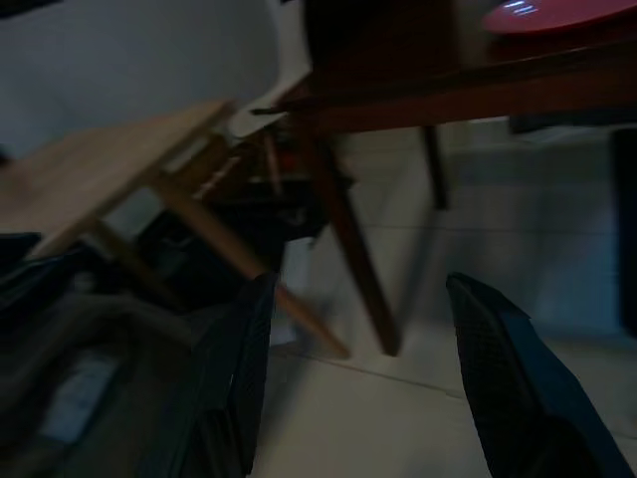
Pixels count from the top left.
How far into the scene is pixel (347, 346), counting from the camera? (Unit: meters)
1.051
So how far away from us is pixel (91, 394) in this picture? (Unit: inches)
27.3
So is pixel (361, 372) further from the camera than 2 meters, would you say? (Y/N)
N
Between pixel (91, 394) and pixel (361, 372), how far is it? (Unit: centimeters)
56.9
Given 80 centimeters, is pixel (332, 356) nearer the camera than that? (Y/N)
N
